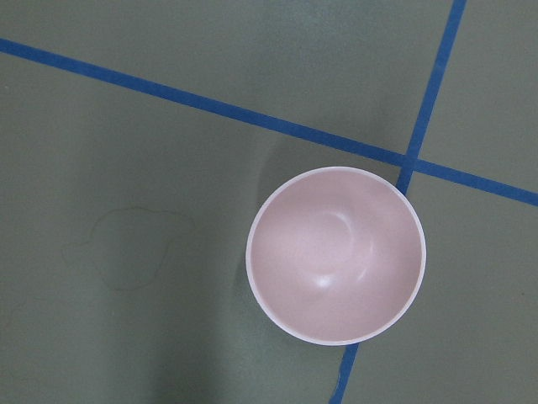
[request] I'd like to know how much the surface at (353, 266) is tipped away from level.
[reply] 23°
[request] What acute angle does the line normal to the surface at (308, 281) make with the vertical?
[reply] 30°
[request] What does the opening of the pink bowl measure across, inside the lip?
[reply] 12 cm
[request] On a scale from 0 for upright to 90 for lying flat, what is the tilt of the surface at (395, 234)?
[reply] 29°
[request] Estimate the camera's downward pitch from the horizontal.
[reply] 84°
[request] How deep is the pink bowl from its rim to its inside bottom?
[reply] 5 cm
